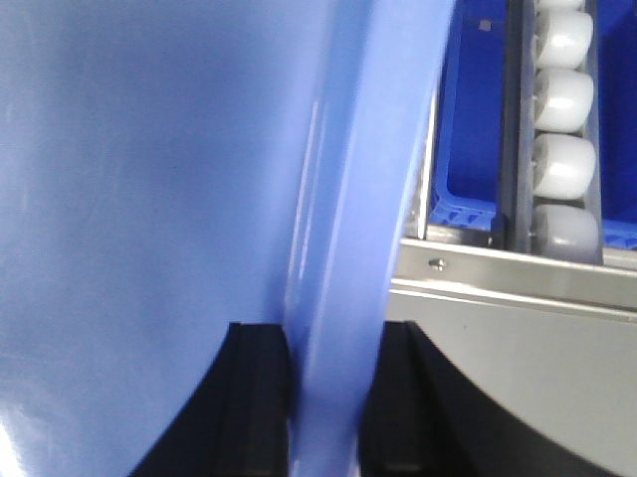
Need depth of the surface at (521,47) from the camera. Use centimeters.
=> Roughly 25.8 cm
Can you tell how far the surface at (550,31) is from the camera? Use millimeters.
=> Roughly 254 mm
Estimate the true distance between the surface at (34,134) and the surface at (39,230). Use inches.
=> Roughly 1.4 in
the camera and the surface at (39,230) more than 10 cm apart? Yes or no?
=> Yes
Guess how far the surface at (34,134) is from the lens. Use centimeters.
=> Roughly 17.9 cm
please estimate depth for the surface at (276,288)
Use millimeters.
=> Roughly 174 mm
